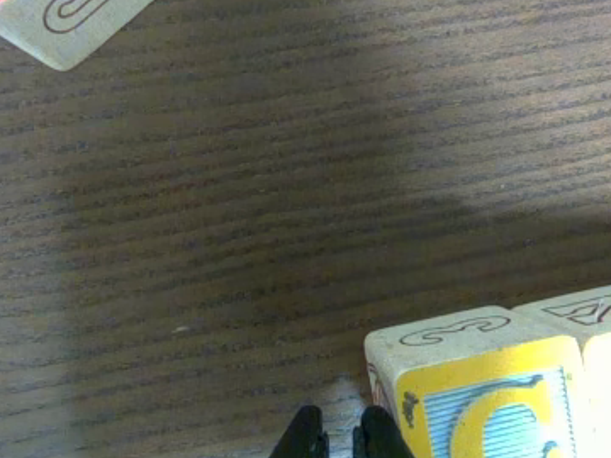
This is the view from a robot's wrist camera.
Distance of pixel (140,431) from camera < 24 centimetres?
yes

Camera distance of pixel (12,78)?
10.6 centimetres

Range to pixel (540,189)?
11.1 centimetres

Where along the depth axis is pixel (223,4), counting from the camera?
10.8 centimetres

